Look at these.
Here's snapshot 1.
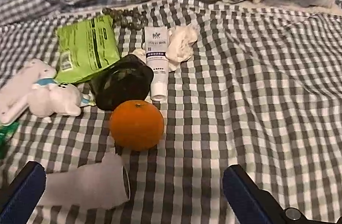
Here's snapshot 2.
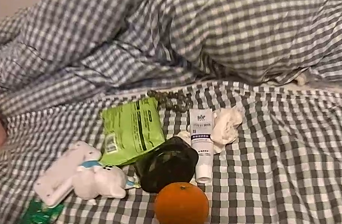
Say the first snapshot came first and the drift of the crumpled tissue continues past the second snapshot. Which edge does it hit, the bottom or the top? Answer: the bottom
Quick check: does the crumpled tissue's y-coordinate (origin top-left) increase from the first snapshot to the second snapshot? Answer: yes
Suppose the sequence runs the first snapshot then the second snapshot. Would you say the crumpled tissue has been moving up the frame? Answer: no
